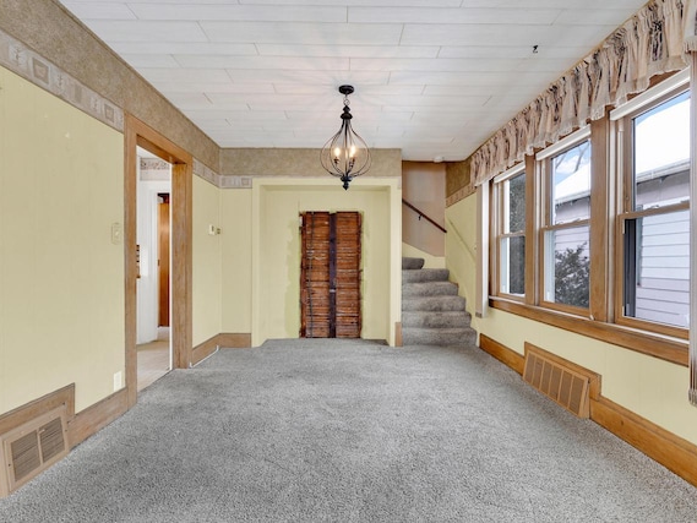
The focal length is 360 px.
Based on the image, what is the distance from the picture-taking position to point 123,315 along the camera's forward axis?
2.63 meters

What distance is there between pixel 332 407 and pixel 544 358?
189cm

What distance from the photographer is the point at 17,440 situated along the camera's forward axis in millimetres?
1767

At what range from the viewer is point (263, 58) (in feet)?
8.47

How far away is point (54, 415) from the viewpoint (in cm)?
201

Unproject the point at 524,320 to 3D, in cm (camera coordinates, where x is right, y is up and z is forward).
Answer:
(175, -58, 365)

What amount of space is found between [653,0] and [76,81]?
3.34 meters

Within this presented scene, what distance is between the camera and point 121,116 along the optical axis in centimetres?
266

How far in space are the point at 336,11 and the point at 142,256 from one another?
169 inches

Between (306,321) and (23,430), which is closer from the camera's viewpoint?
(23,430)

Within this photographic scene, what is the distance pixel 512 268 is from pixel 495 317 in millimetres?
610

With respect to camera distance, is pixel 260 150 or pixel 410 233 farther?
pixel 410 233

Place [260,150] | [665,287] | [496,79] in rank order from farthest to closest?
[260,150] → [496,79] → [665,287]

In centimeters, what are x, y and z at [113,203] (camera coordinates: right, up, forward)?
(-165, 40, 253)

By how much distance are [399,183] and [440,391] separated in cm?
268

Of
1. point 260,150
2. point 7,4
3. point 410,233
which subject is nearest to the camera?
point 7,4

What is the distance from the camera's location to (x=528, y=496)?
5.72 ft

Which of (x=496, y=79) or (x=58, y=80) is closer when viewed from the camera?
(x=58, y=80)

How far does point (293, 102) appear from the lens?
3300 mm

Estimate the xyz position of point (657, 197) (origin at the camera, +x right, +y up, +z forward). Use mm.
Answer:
(1869, 386, 2242)

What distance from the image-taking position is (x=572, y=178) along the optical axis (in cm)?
314

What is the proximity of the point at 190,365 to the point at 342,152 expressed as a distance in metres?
2.92

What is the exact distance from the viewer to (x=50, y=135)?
199 centimetres
